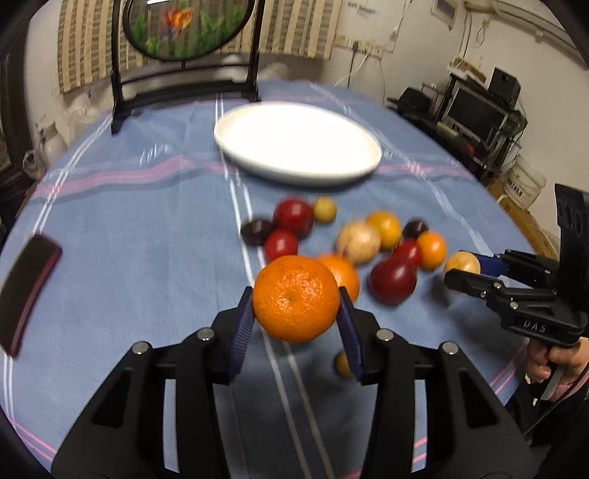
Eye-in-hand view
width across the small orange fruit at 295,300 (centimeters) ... 4.3
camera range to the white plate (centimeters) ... 34.0
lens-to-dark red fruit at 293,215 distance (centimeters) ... 19.7
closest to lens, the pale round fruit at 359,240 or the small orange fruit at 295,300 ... small orange fruit
